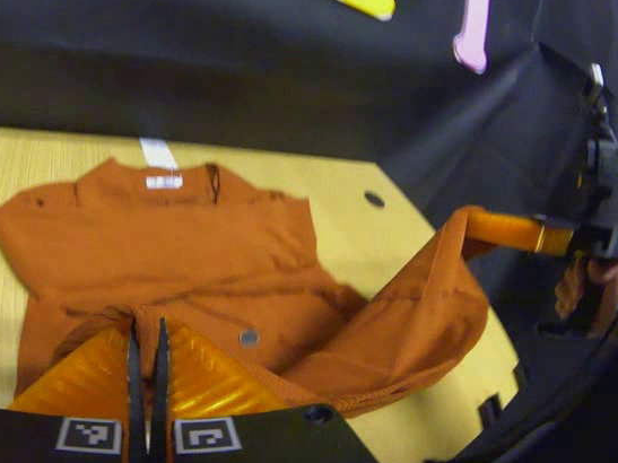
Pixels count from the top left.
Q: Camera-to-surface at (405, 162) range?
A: around 88.0 cm
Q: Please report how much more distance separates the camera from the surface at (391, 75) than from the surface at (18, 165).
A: around 25.4 cm
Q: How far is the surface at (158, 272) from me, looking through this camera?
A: around 34.0 cm
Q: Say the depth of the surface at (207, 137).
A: around 52.8 cm
